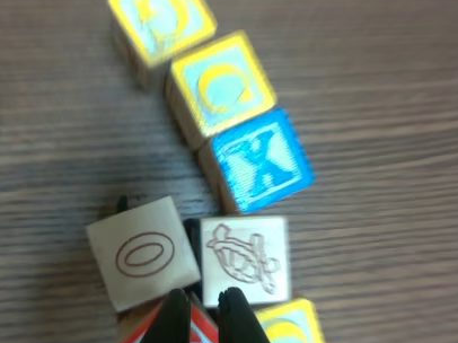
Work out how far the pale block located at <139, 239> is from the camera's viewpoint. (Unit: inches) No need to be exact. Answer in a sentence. The camera is separated from the pale block located at <139, 239> by 5 in.
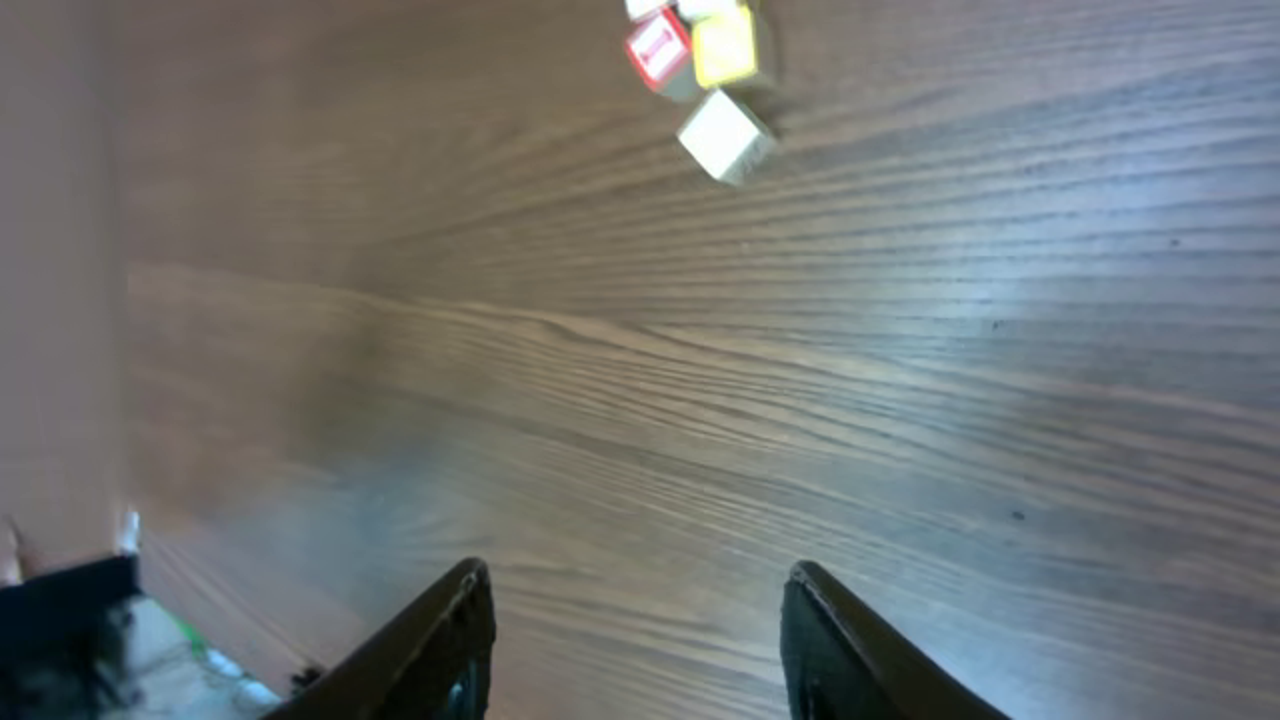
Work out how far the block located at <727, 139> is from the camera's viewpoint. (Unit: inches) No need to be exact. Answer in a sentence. The camera is separated from the block located at <727, 139> by 12 in.
